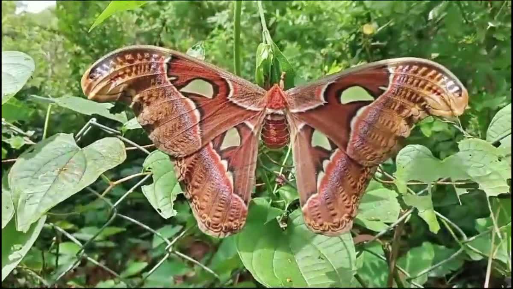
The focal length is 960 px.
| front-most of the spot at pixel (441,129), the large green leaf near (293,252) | the large green leaf near (293,252) |
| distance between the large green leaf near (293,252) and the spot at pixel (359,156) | 90 mm |
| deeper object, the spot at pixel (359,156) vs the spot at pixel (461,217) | the spot at pixel (461,217) |
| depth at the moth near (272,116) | 570 mm |
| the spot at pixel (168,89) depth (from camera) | 567 mm |
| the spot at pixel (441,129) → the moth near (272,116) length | 319 mm |
